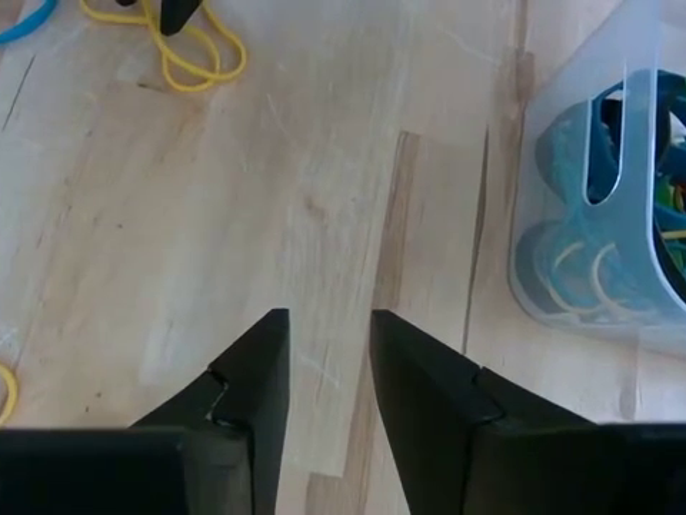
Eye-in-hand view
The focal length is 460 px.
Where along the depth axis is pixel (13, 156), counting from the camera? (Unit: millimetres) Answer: It's about 176 millimetres away.
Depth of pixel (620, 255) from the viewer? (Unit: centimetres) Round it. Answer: Around 16 centimetres.
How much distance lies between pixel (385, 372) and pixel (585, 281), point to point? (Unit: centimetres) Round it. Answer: I'd say 12 centimetres.
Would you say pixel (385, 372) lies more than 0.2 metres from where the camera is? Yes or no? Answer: no
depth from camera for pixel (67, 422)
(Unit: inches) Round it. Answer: Around 6 inches.
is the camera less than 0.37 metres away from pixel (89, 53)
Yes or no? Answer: yes
